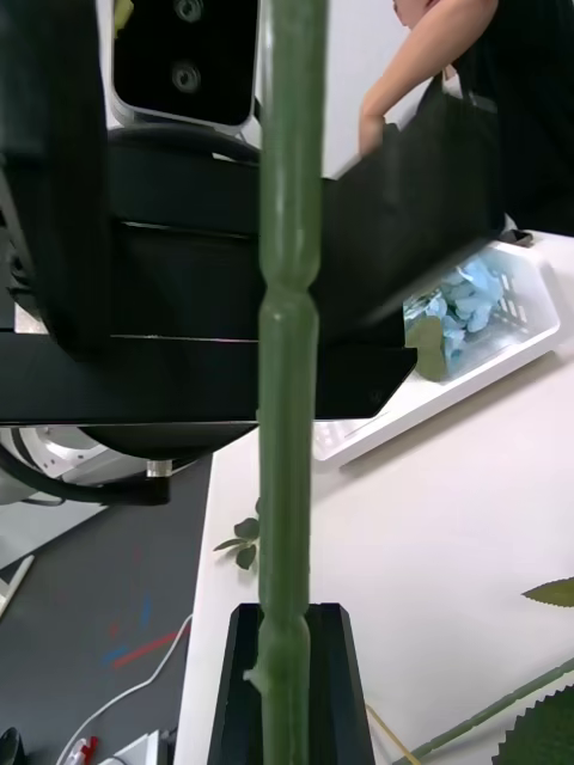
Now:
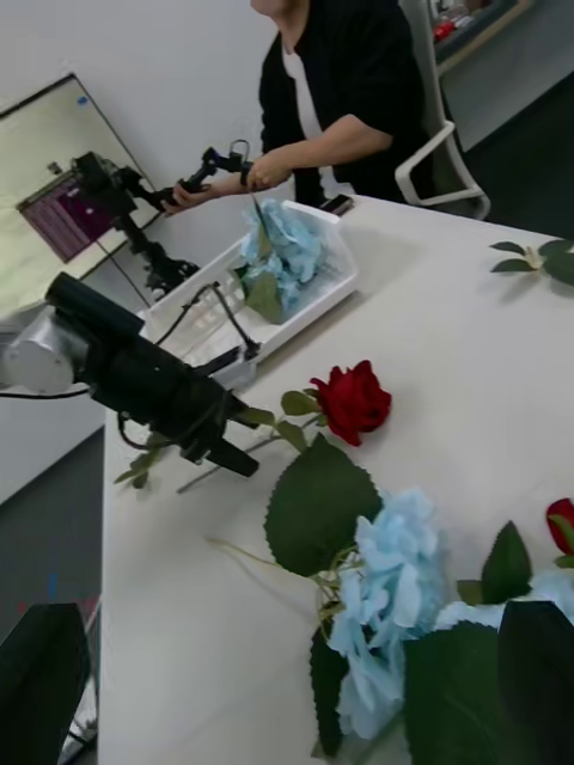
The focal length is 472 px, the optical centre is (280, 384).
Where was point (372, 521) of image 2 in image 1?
out of view
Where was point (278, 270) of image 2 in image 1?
[442, 314]
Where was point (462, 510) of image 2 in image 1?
out of view
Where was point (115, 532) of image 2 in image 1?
[207, 619]
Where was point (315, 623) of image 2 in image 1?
out of view
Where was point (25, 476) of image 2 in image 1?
hidden
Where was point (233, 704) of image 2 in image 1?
out of view
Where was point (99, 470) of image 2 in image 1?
[196, 495]
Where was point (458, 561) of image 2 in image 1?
out of view
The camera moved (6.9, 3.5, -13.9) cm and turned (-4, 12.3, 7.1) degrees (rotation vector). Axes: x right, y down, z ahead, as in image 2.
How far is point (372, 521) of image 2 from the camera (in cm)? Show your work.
Match in image 1: out of view, so can't triangulate
Depth by eye: about 33.4 cm
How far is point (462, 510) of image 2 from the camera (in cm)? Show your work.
Match in image 1: out of view, so can't triangulate
Depth by eye: about 40.3 cm
